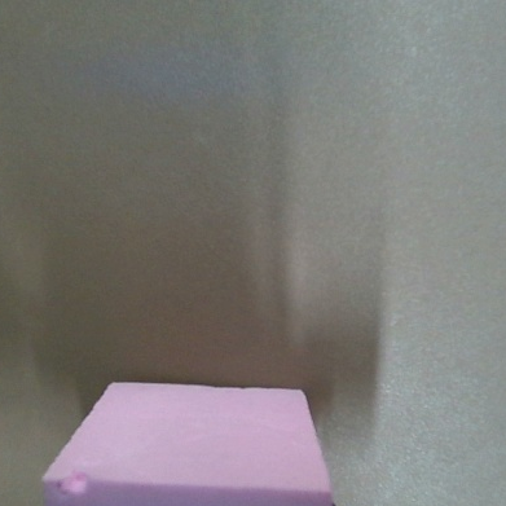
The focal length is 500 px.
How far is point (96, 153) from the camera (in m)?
0.15
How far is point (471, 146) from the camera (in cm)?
14.1
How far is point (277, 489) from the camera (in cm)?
10.9
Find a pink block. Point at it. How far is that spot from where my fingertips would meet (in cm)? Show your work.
Where the fingertips would meet: pixel (202, 505), depth: about 16.4 cm
Pink block: pixel (188, 492), depth: about 10.9 cm
Ahead = object depth - fingertip depth = 10.9 - 16.4 = -5.5 cm
Right of the fingertips: about 0.0 cm
Down from the fingertips: about -2.4 cm
Distance = sqrt(ahead^2 + right^2 + down^2) = sqrt((-5.5)^2 + 0.0^2 + (-2.4)^2) = 6.0 cm
